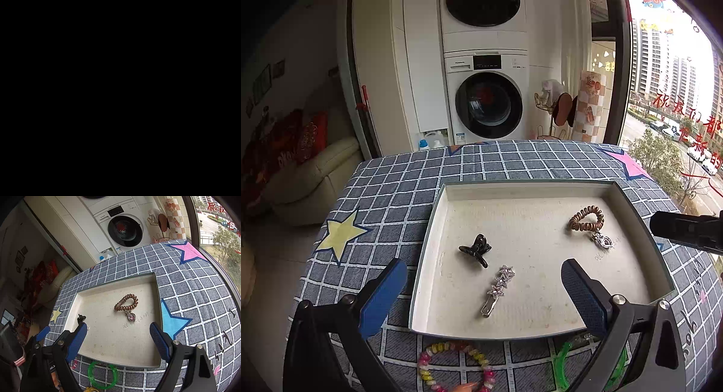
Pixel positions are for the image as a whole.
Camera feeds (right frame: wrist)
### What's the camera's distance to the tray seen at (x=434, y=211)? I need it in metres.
Roughly 0.235 m.

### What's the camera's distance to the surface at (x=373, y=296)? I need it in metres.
Roughly 0.066 m.

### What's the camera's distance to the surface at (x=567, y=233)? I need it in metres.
Roughly 0.231 m.

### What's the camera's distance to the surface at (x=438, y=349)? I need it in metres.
Roughly 0.134 m.

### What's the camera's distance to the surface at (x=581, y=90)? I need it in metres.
Roughly 0.810 m.

